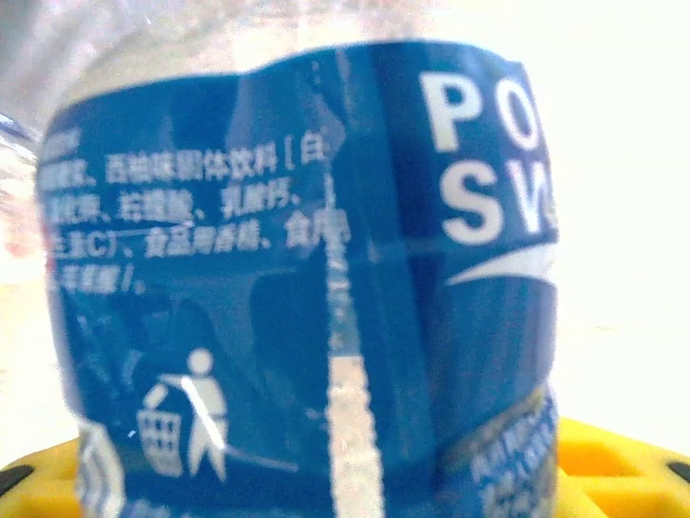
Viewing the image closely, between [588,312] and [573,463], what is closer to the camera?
[573,463]

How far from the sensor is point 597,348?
0.742 ft

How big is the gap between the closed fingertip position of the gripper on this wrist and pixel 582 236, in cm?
18.9

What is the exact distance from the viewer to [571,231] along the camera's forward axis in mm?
224

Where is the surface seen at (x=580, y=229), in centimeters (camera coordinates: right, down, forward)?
(12.8, -1.6, 22.4)

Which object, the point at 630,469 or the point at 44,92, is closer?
the point at 630,469

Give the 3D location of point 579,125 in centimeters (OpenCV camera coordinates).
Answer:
(12.6, -7.1, 22.2)

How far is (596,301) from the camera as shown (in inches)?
8.87

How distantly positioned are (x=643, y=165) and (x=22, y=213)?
32.6cm

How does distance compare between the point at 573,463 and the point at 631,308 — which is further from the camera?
the point at 631,308

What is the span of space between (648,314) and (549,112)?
121mm

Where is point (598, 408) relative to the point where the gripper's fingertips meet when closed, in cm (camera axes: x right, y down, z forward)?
(13.9, 4.5, 13.5)

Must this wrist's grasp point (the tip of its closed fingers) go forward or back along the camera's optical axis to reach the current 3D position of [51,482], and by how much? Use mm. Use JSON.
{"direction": "back", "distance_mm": 34}

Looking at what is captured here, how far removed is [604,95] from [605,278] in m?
0.097

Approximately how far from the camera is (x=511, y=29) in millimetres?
219

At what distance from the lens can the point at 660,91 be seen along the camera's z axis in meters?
0.222

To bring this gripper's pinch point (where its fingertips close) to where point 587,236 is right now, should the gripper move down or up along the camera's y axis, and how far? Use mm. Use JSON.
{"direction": "up", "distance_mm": 47}

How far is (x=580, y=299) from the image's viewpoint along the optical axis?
0.225 metres

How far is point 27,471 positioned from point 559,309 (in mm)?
230

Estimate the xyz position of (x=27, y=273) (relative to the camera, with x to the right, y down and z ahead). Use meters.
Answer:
(-0.162, 0.007, 0.217)

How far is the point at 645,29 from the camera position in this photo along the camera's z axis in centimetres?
22.1

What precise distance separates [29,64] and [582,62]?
11.23 inches

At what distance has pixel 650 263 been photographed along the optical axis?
0.225m

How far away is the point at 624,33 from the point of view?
221mm

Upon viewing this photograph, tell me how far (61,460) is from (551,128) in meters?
0.241
